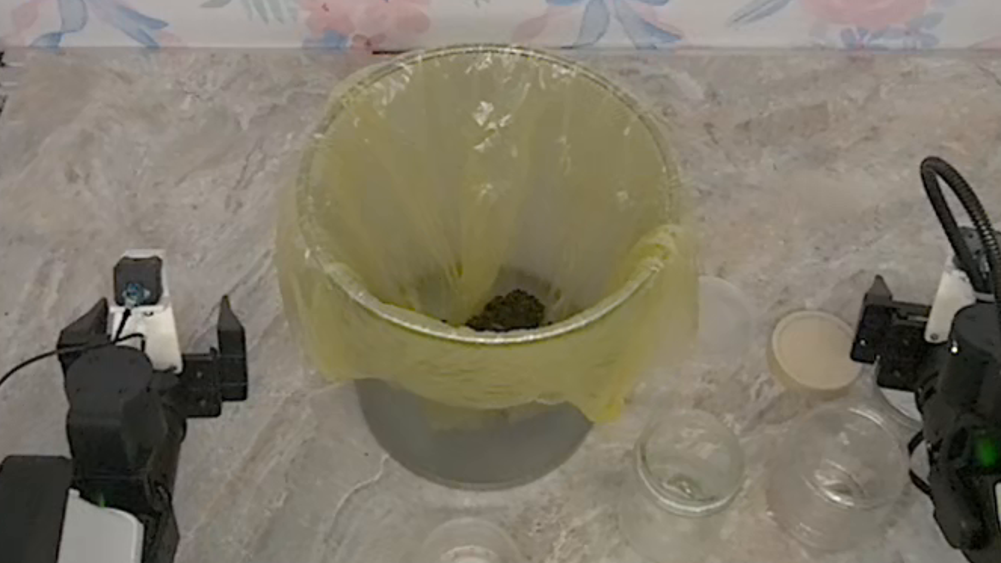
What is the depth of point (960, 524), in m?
0.718
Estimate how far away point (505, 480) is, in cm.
93.2
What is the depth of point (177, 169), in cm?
114.0
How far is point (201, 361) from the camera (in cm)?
83.8
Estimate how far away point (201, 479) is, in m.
0.933
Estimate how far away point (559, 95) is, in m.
0.849
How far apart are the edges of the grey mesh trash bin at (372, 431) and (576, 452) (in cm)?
17.3
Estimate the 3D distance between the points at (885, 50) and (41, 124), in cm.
92.5
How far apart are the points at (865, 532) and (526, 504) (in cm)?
27.4
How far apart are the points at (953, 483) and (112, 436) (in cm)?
54.2
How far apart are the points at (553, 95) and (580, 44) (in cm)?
43.7
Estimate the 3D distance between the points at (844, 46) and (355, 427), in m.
0.711
